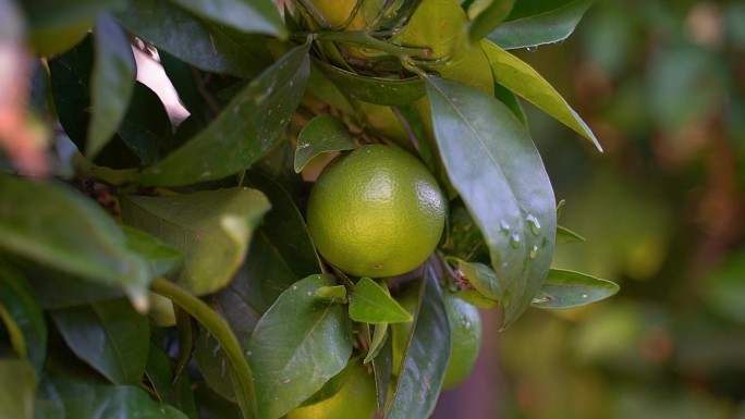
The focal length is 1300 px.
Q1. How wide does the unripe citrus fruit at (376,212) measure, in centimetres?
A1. 6.4 centimeters.

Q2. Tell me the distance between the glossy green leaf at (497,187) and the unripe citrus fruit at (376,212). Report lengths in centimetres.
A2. 6.9 centimeters.

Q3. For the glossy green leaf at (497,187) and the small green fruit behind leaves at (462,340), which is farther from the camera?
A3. The small green fruit behind leaves.

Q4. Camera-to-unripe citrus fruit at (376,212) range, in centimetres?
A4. 60.0 centimeters.

